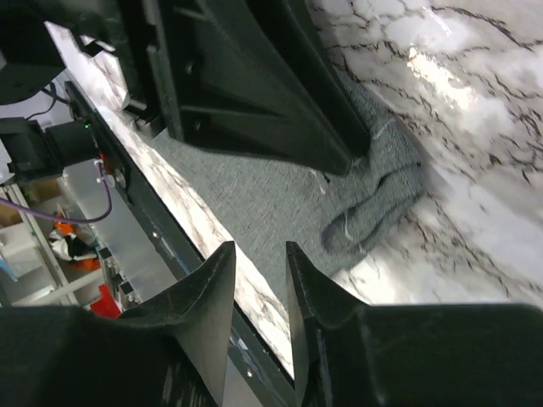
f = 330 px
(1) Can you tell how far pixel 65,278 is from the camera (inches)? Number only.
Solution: 79.8
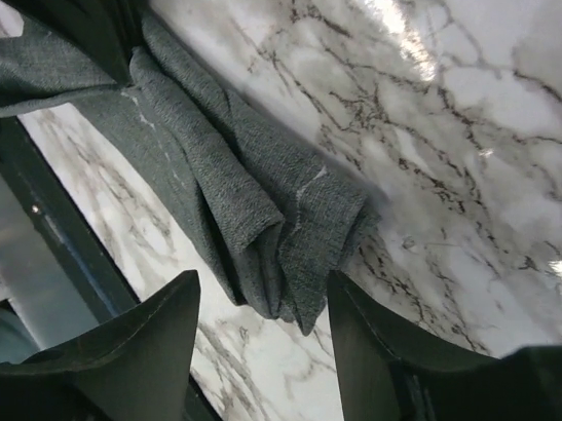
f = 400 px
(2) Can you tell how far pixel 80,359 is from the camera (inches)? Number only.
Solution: 2.8
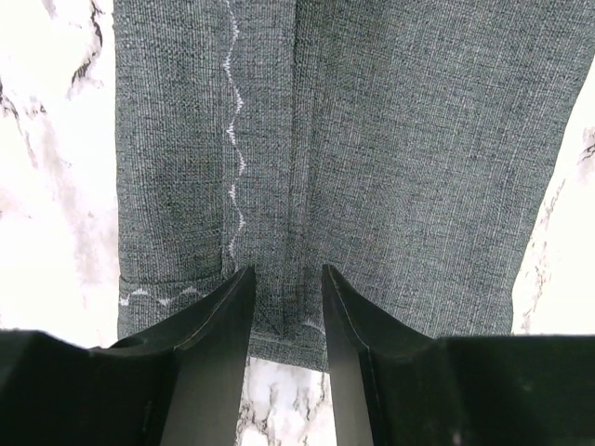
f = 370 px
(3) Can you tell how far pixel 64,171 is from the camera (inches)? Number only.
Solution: 5.5
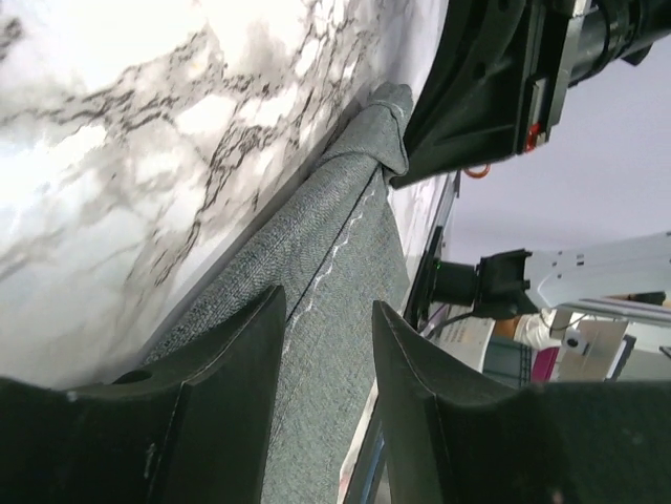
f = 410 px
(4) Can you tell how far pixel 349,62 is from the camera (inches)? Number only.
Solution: 7.9
